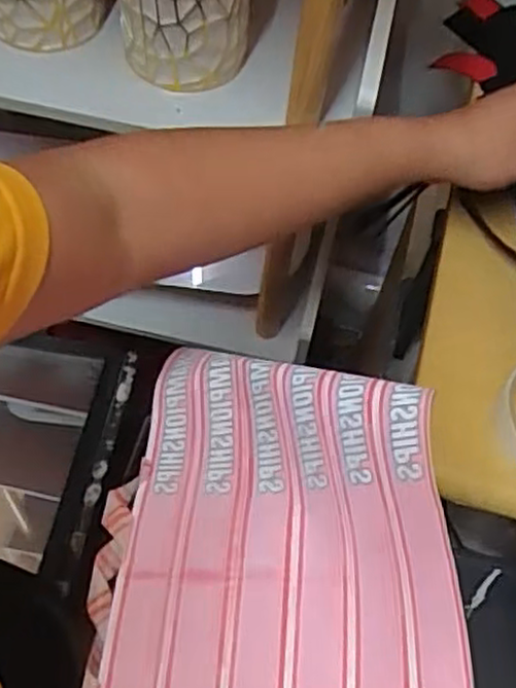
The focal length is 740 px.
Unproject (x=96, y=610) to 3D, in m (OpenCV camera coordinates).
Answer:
(-0.095, 0.158, 0.431)

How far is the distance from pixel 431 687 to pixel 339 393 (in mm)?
166

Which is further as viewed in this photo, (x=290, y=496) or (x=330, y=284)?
(x=330, y=284)

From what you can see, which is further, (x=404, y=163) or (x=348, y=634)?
(x=404, y=163)

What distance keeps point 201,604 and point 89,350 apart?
1.952 ft

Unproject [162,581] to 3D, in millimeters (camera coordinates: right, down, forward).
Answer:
(-57, 142, 435)

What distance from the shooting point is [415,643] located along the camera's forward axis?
0.39 meters

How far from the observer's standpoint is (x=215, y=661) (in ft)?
1.36

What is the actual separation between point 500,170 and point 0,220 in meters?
0.32

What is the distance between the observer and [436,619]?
384mm

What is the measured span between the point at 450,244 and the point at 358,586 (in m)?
0.25

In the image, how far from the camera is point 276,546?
44.5cm

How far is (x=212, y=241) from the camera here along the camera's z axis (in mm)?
431

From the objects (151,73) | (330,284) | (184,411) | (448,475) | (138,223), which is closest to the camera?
(138,223)

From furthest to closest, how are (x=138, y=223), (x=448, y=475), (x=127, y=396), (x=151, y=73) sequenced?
(x=127, y=396) > (x=151, y=73) > (x=448, y=475) > (x=138, y=223)

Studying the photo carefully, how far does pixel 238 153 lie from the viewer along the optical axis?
0.43m

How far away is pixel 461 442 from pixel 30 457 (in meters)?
0.95

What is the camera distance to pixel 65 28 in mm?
604

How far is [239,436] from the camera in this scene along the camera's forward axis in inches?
19.11

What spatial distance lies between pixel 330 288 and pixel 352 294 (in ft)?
0.13

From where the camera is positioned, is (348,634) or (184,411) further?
(184,411)

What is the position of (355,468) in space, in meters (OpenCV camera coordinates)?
(0.056, 0.072, 0.420)

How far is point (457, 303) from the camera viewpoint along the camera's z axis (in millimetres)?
503
